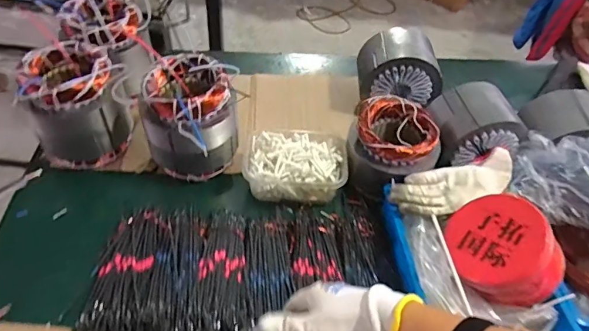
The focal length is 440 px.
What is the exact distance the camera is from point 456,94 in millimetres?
769

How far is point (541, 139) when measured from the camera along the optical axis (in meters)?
0.725

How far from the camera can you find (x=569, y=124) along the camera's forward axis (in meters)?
0.760

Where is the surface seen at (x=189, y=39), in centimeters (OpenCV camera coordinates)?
(-58.2, -70.1, 245.8)

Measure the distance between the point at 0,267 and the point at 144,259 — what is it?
226 millimetres

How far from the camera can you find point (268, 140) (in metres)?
0.766

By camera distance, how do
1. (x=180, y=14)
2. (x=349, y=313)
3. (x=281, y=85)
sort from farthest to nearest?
(x=180, y=14) > (x=281, y=85) > (x=349, y=313)

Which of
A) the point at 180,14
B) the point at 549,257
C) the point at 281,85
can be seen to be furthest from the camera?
the point at 180,14

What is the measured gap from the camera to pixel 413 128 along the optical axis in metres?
0.756

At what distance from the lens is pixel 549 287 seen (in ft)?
1.930

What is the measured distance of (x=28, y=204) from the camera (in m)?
0.721

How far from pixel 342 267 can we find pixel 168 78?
419 mm

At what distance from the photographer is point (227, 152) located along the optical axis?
2.467ft

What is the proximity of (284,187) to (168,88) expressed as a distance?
25.8cm

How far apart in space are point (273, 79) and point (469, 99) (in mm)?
437

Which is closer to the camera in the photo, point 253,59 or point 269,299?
point 269,299

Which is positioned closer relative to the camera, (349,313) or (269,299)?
(349,313)

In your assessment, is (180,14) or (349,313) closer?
(349,313)

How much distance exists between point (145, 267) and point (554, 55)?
1.789 m

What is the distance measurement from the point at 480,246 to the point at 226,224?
0.370m

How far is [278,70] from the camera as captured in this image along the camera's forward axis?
102.2 cm

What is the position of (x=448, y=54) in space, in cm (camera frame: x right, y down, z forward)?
(94.7, -68.6, 272.4)

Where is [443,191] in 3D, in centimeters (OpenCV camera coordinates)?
(22.8, 4.0, 67.6)
